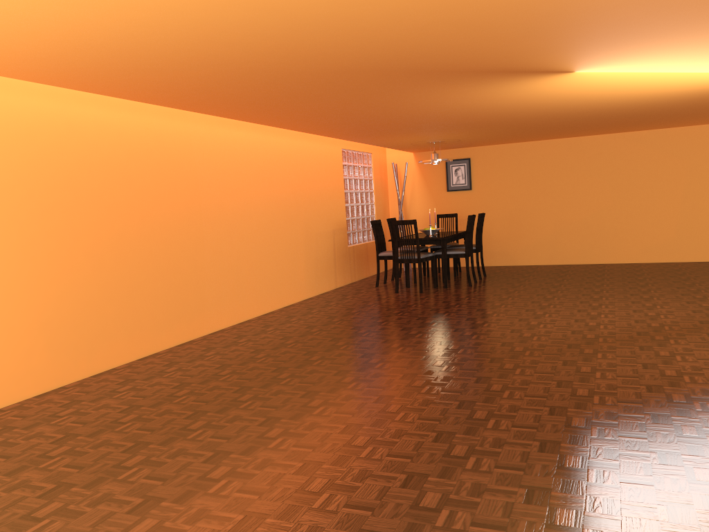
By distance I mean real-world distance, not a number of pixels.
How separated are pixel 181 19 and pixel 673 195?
7.30 meters

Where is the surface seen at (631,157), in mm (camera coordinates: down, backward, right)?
(-1411, -7993, 3610)

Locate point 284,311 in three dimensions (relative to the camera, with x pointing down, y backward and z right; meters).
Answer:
(0.45, -6.04, -0.68)

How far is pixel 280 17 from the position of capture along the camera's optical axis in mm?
2339

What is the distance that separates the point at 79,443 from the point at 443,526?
5.77ft

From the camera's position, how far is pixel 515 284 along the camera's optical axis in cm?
687

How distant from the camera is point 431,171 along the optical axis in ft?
29.6

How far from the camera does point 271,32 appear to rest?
8.31ft

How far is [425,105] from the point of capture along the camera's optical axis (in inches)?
185

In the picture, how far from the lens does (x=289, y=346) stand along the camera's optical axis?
176 inches

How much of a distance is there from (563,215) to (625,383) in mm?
5626

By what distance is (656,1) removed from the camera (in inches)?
95.8

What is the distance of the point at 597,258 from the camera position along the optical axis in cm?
829

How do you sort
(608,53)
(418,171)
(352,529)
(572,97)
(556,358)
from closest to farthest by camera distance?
1. (352,529)
2. (608,53)
3. (556,358)
4. (572,97)
5. (418,171)

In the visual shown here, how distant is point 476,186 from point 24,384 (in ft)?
21.9

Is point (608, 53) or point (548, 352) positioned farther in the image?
point (548, 352)

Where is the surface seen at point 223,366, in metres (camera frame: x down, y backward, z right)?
(0.66, -3.99, -0.85)

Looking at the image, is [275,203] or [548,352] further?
[275,203]

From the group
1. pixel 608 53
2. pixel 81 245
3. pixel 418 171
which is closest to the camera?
pixel 608 53

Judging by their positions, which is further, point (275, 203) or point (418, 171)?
point (418, 171)

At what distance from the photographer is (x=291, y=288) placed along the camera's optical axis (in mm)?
6453

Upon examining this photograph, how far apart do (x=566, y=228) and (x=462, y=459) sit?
667 centimetres

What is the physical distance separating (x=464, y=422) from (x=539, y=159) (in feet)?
21.1
